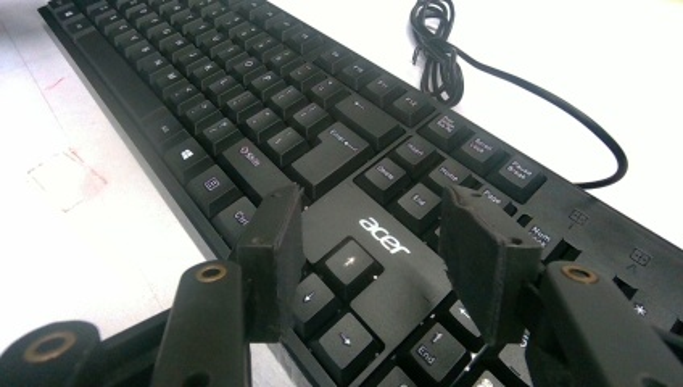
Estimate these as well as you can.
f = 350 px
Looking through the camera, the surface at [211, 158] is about 7 inches away.
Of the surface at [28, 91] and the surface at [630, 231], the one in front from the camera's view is the surface at [630, 231].
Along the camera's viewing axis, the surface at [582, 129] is 7 inches out.
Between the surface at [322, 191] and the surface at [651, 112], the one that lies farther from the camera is the surface at [651, 112].
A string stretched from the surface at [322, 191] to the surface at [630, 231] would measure 5 inches.
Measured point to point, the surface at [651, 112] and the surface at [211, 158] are 10 inches apart.
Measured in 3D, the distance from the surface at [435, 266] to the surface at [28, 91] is 11 inches.
